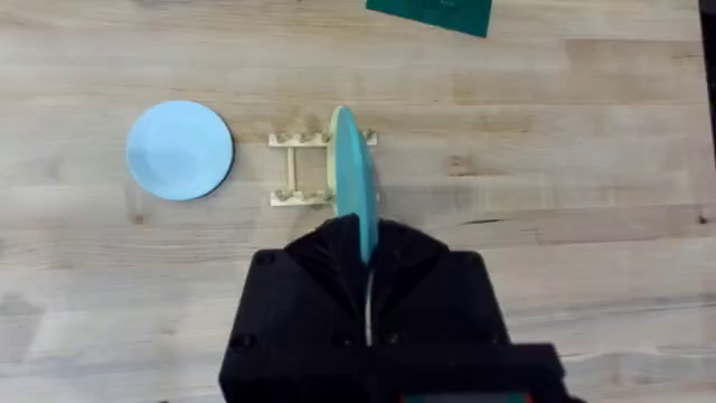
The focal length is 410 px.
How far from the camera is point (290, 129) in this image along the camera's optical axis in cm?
49.0

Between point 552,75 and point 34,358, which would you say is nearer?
point 34,358

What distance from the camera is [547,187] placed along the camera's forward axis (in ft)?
1.735

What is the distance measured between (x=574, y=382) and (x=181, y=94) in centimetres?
59.3

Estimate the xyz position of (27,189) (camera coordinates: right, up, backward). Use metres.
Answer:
(-0.367, 0.006, -0.446)

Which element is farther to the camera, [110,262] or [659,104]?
[659,104]

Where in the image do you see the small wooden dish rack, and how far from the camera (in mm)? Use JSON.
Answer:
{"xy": [299, 169], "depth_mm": 485}

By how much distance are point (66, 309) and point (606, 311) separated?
0.640 m

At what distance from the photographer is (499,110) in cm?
52.8

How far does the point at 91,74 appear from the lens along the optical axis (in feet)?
1.523

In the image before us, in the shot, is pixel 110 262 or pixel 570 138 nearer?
pixel 110 262

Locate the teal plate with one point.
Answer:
(352, 178)

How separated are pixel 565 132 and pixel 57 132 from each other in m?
0.613

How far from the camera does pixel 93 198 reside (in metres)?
0.454

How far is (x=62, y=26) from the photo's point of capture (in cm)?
46.4

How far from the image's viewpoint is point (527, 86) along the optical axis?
0.537m

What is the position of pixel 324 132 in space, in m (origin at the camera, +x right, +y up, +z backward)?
(-0.046, 0.075, -0.489)

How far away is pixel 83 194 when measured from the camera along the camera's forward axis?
453 mm

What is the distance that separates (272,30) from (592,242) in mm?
485
